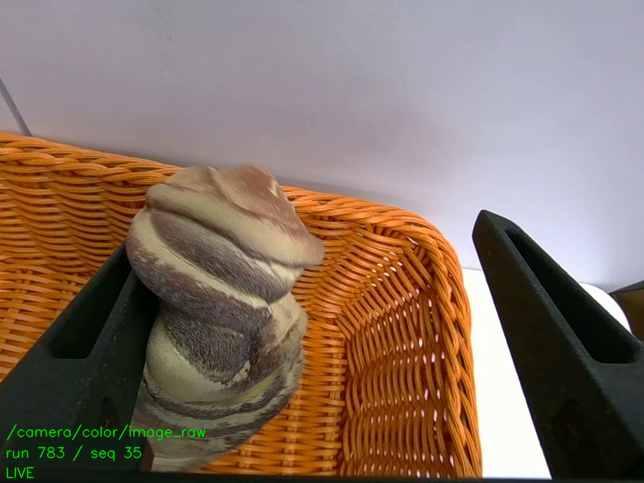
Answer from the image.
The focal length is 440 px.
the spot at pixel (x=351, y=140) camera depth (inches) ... 8.1
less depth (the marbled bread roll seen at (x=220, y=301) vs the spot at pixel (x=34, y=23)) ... marbled bread roll seen at (x=220, y=301)
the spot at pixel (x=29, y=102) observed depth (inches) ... 6.9
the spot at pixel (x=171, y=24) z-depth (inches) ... 5.7
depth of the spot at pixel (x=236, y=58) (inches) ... 6.3
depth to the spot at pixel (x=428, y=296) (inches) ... 8.8
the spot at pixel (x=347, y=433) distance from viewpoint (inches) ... 9.6
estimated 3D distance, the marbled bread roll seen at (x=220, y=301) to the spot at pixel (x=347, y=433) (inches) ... 7.3
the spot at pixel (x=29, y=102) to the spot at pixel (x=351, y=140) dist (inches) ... 5.5
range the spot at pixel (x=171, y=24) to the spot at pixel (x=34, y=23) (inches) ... 1.9
